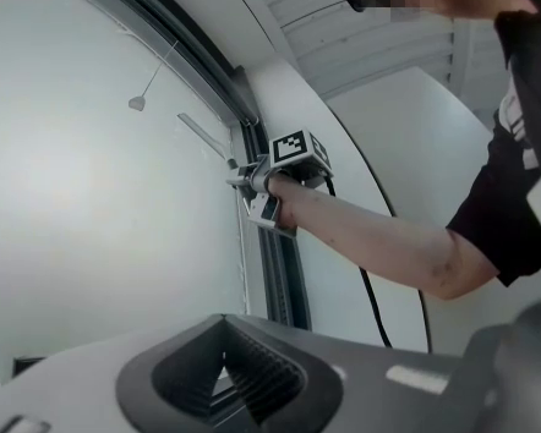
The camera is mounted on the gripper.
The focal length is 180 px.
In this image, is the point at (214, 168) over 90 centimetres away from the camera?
no
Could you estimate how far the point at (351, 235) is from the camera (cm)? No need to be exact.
roughly 23 centimetres
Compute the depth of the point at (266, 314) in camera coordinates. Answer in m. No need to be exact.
roughly 0.36 metres
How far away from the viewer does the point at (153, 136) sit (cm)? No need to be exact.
roughly 27 centimetres
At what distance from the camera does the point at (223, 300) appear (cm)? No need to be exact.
roughly 31 centimetres
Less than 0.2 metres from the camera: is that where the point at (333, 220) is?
no
